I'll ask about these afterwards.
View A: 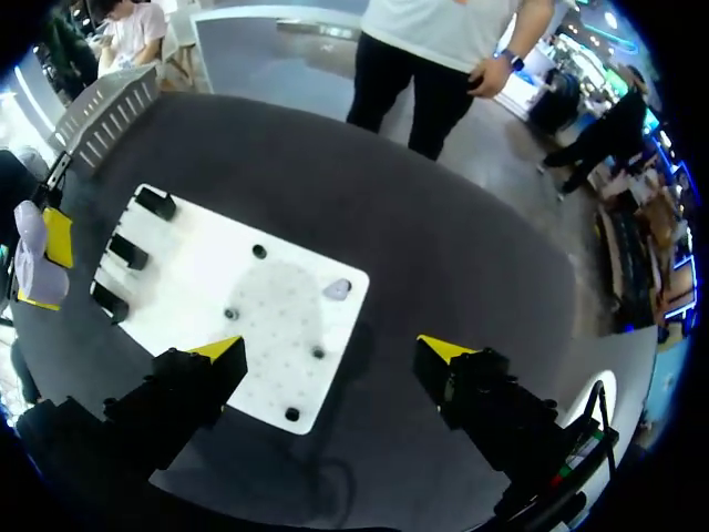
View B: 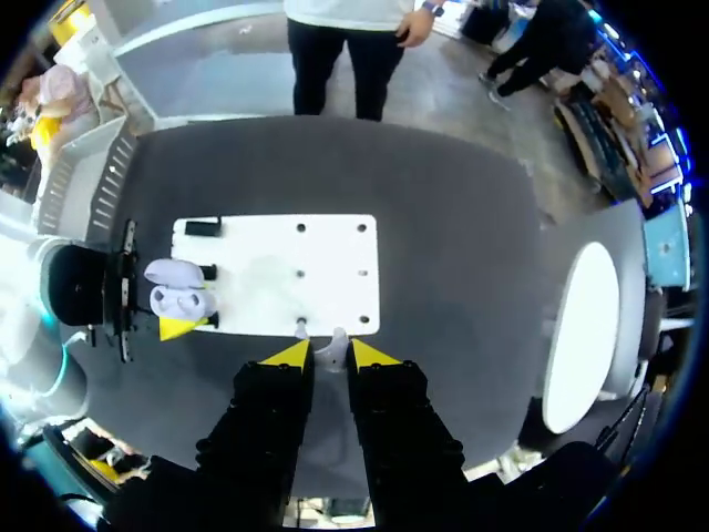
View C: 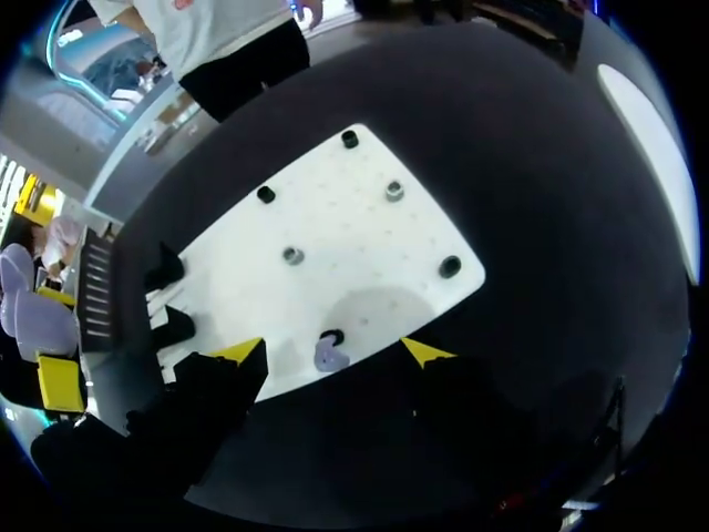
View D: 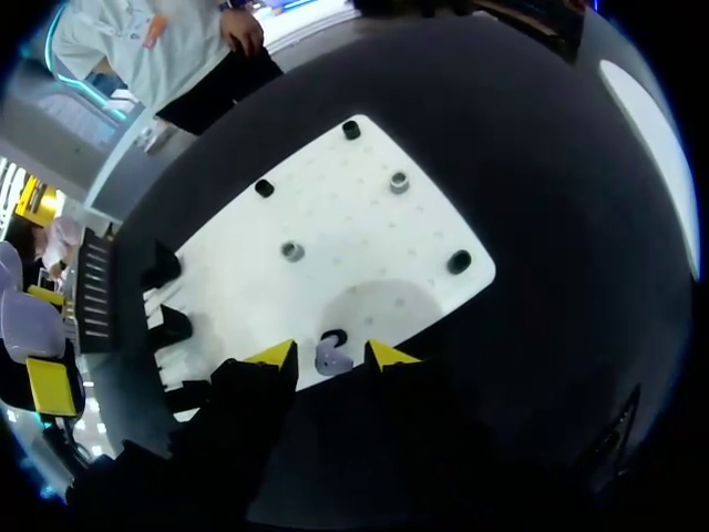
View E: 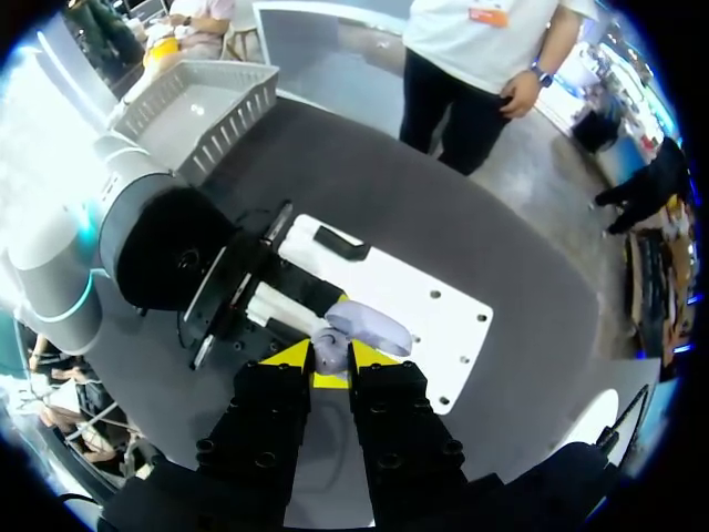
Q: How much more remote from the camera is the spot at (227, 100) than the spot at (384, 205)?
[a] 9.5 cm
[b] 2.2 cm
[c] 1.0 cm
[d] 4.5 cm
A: [d]
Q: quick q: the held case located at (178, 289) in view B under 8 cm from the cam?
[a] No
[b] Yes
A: [a]
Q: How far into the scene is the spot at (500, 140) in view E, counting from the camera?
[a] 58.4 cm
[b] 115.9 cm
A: [b]
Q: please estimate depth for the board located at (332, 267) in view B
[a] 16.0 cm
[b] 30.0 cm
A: [b]
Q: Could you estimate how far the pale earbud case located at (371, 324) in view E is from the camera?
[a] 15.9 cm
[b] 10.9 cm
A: [b]
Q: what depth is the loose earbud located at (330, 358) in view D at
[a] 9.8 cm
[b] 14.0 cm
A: [a]
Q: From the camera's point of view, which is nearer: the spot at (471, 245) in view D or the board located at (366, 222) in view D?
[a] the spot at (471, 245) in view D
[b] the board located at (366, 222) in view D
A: [a]
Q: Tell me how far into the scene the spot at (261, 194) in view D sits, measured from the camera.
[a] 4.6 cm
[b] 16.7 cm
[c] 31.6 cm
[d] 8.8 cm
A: [b]
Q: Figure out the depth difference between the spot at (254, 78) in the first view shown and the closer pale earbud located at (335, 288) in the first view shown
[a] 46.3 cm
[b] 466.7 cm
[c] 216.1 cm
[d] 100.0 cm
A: [d]
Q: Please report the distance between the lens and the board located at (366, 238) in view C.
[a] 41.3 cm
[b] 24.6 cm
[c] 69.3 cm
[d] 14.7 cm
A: [d]
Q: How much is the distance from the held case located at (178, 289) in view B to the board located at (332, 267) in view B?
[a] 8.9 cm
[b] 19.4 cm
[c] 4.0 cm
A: [b]
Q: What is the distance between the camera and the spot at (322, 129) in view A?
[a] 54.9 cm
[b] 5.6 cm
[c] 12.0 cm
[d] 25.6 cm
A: [d]
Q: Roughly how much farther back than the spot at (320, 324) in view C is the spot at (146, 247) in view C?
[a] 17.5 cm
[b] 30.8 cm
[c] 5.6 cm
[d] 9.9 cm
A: [d]
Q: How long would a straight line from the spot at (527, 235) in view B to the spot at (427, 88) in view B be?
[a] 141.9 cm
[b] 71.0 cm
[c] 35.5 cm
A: [a]
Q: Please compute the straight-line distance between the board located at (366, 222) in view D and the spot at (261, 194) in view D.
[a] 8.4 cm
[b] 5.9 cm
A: [a]
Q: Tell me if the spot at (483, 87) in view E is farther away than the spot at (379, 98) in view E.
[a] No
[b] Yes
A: [a]
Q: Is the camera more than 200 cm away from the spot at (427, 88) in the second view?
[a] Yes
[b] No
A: [b]
